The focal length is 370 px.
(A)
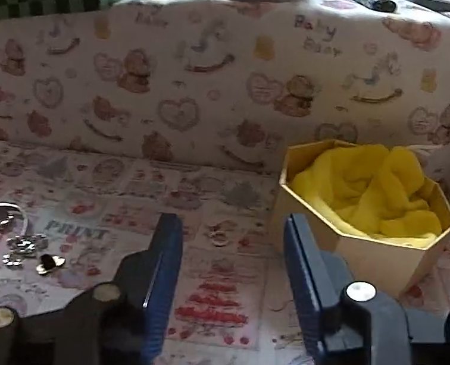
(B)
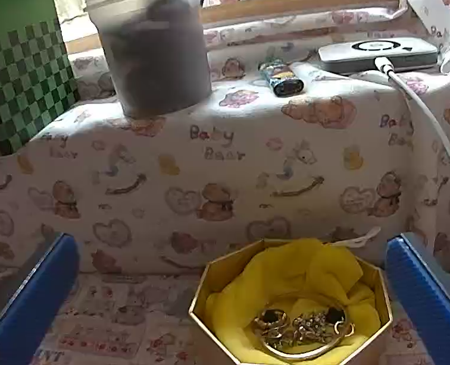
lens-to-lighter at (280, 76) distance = 10 inches
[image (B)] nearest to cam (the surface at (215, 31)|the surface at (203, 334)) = The surface at (203, 334)
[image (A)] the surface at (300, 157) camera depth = 10 inches
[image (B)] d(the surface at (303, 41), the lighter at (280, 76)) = 3 inches
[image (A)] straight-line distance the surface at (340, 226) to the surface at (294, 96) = 5 inches
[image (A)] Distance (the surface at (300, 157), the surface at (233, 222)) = 3 inches
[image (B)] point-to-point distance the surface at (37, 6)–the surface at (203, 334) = 12 inches
